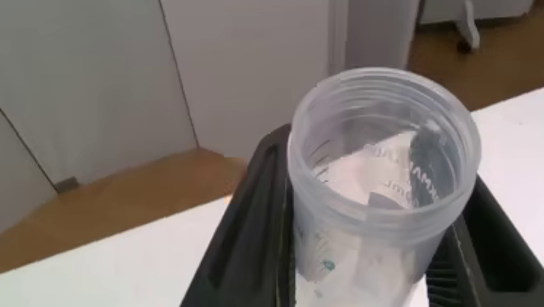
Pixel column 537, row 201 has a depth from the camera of 39.7 cm.
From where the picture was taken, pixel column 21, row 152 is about 118.5 cm away.
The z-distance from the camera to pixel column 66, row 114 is 116.4 cm.
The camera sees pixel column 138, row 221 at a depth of 125.5 cm.
